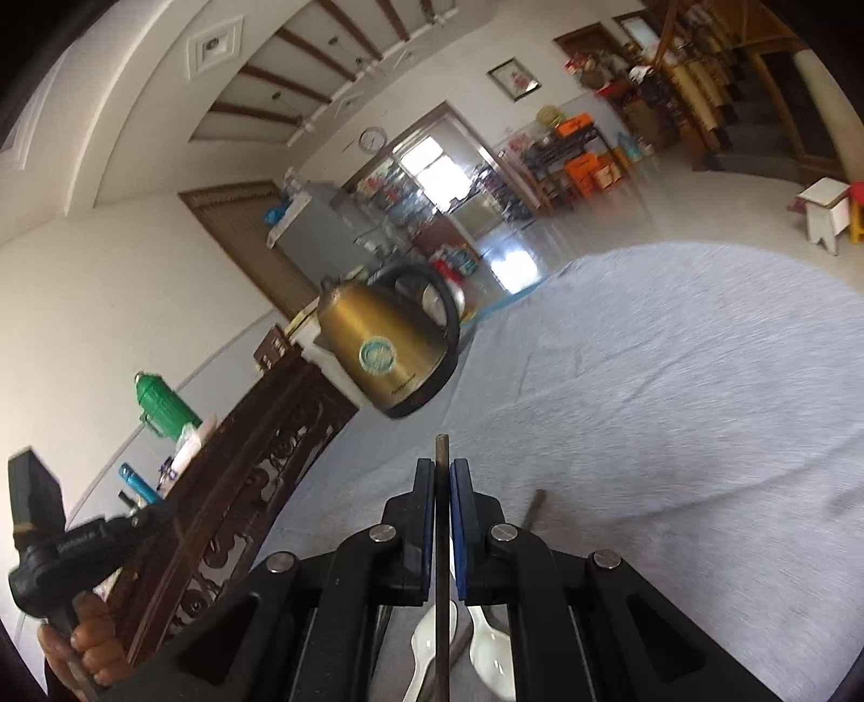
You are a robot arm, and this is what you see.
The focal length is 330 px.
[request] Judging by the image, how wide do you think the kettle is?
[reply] To fit around the kettle, the fingers should spread 19.1 cm.
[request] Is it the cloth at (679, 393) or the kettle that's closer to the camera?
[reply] Of the cloth at (679, 393) and the kettle, nearest the camera position is the cloth.
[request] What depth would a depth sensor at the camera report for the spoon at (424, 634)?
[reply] The estimated depth of the spoon at (424, 634) from the camera is 17.7 cm.
